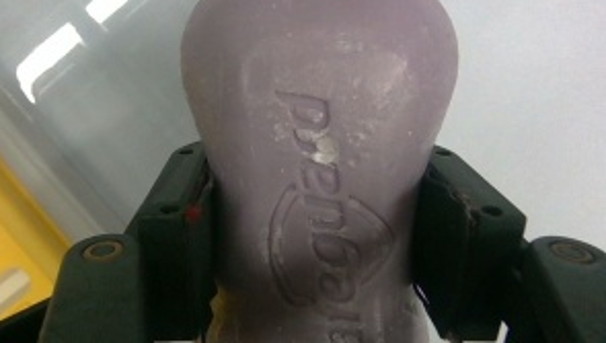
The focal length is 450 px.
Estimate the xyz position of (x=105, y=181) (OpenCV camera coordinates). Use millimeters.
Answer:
(-66, 3, 145)

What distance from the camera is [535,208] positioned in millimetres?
166

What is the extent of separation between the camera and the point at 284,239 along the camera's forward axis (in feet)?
0.231

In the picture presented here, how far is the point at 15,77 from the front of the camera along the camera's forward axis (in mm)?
137

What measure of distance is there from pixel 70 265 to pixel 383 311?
48 mm

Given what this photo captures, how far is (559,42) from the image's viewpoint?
0.160 m

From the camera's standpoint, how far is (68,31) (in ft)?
0.451

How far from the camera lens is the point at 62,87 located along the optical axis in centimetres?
13.9

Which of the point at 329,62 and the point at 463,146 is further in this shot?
the point at 463,146

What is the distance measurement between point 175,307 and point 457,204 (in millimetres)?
47

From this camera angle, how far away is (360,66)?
0.215 ft

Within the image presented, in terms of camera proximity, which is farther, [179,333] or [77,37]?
[77,37]

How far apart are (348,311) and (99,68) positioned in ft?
0.376

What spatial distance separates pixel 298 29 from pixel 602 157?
149 mm

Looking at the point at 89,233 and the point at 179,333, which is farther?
the point at 89,233

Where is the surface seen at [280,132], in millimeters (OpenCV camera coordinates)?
(-4, -6, 67)

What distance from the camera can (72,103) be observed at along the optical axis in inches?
5.52
